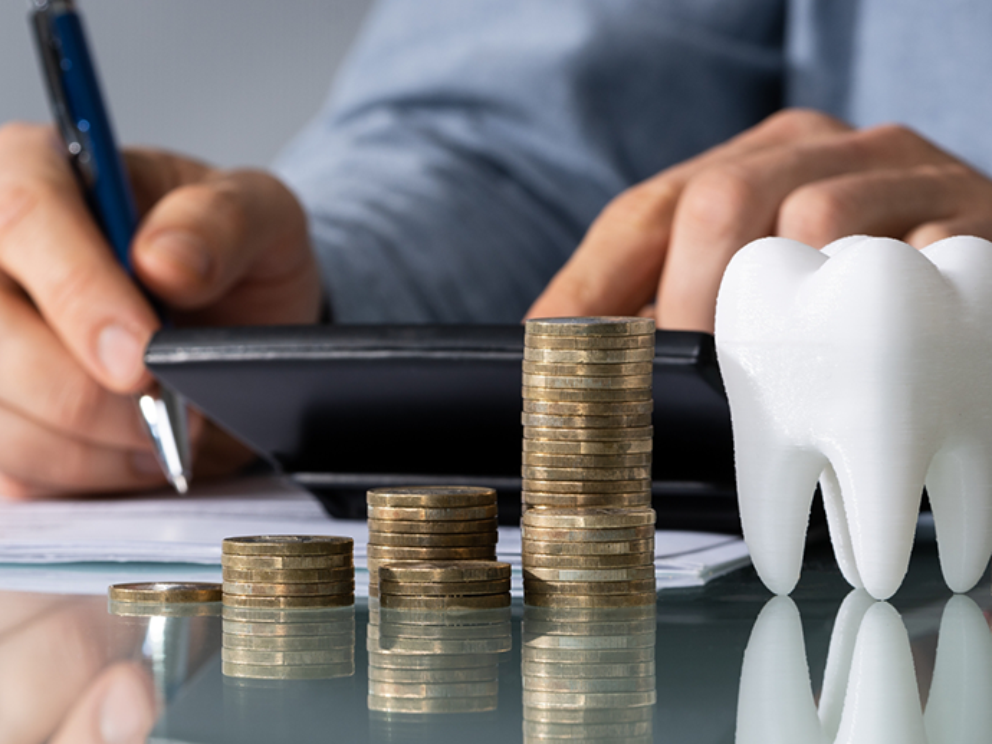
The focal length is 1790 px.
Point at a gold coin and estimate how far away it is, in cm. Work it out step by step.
Pixel: (590, 326)
Endpoints: (525, 326), (653, 326)
Apparent size = 653 - 525 = 128 px
Physical size ≈ 2.4 cm
Depth = focal length × physical size / apparent size = 1790 × 2.4 / 128 = 33.6 cm
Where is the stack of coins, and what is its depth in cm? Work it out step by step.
Pixel: (587, 412)
Endpoints: (584, 506), (591, 318)
Apparent size = √((591 - 584)² + (506 - 318)²) = 188 px
Physical size ≈ 3.5 cm
Depth = focal length × physical size / apparent size = 1790 × 3.5 / 188 = 33.3 cm
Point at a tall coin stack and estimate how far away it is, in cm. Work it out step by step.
Pixel: (429, 526)
Endpoints: (368, 536), (495, 516)
Apparent size = √((495 - 368)² + (536 - 516)²) = 129 px
Physical size ≈ 2.4 cm
Depth = focal length × physical size / apparent size = 1790 × 2.4 / 129 = 33.3 cm
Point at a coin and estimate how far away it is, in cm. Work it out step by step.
Pixel: (289, 601)
Endpoints: (224, 602), (354, 601)
Apparent size = √((354 - 224)² + (602 - 601)²) = 130 px
Physical size ≈ 2.3 cm
Depth = focal length × physical size / apparent size = 1790 × 2.3 / 130 = 31.7 cm
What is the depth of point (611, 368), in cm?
32.8
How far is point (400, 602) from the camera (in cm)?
30.7
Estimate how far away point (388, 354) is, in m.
0.38
